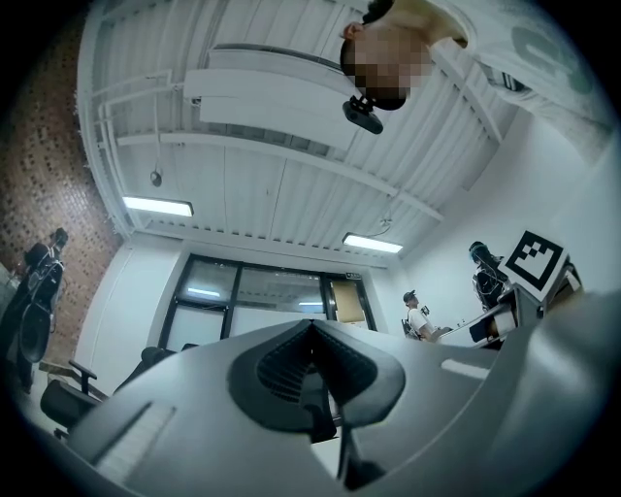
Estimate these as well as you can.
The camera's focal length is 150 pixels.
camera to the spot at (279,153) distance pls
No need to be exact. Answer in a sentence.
Along the camera's viewing axis, the spot at (279,153) is 1.3 meters out.
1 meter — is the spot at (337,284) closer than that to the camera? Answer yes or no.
no
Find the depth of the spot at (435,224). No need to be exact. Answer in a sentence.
By my estimate, the spot at (435,224) is 2.5 meters from the camera.
